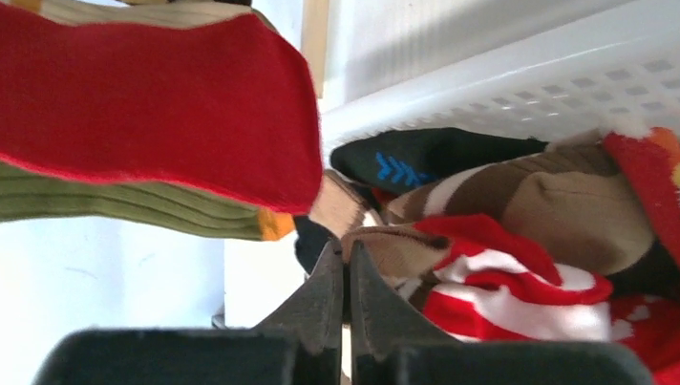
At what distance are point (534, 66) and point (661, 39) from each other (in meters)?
0.04

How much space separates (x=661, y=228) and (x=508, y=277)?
0.05 meters

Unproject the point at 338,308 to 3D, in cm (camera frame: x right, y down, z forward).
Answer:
(0.0, 2.5, 8.8)

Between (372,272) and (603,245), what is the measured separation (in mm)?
83

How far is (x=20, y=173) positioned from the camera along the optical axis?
250 mm

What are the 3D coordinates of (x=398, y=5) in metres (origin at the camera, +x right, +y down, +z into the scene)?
(0.049, -0.154, 0.342)

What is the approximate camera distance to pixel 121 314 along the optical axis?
0.69 m

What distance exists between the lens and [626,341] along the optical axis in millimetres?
132

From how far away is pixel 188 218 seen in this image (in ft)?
1.00

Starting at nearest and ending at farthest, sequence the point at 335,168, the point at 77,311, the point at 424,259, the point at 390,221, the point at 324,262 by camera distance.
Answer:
the point at 324,262 < the point at 424,259 < the point at 390,221 < the point at 335,168 < the point at 77,311

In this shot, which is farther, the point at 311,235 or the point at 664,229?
the point at 311,235

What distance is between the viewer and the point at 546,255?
127mm

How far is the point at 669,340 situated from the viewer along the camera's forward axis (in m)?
0.12

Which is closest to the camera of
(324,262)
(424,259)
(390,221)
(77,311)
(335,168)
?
(324,262)

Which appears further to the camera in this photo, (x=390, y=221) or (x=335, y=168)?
(x=335, y=168)

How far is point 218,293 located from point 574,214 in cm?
73.9

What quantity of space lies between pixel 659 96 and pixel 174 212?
11.20 inches

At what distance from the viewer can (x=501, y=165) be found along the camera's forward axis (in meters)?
0.16

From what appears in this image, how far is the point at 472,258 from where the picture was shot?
0.16 meters

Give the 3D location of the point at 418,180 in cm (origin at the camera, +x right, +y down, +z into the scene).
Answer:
(3.5, -0.5, 18.4)

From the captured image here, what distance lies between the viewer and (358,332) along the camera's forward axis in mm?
74

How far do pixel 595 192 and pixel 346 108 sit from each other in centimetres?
12.9

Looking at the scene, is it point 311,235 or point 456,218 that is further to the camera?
point 311,235
